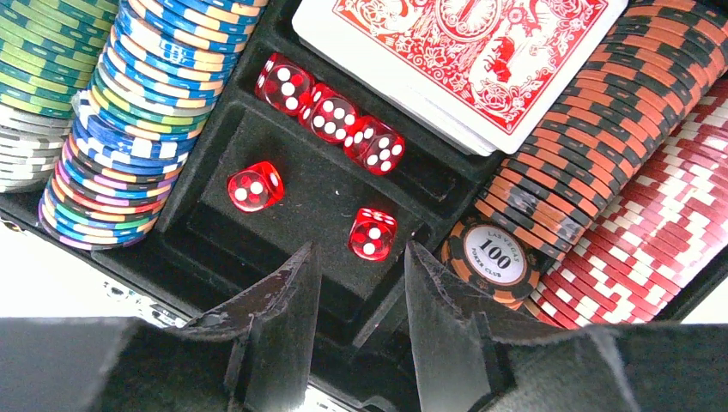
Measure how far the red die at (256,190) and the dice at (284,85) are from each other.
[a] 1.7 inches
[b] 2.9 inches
[a]
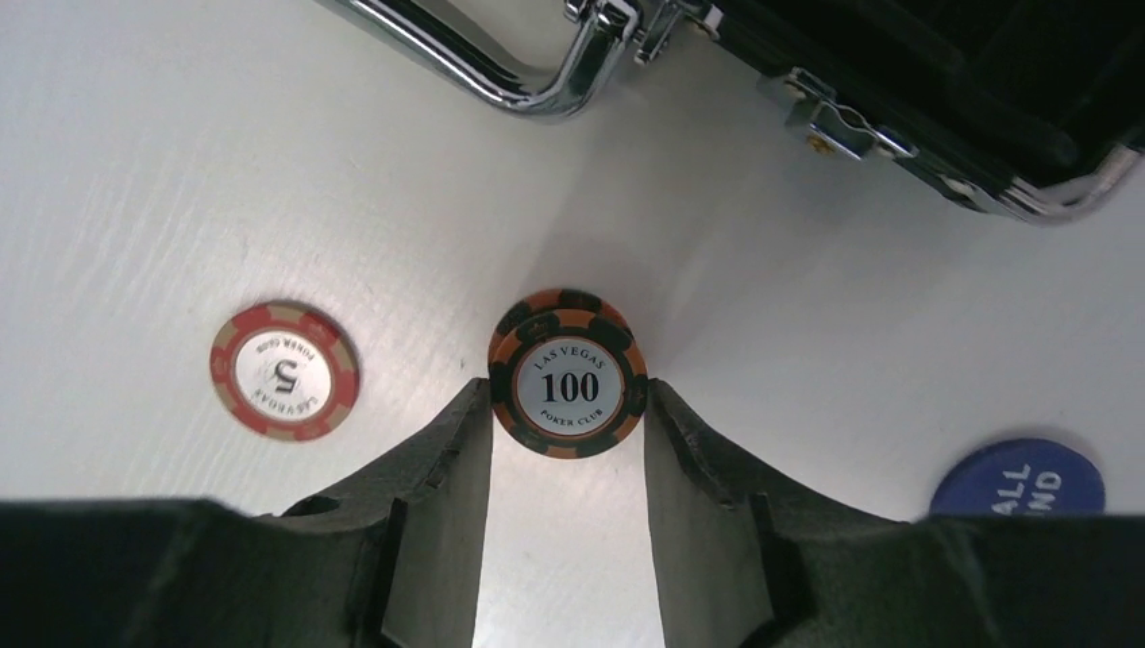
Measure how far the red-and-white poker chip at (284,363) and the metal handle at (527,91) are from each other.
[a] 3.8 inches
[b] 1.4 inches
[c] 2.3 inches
[a]
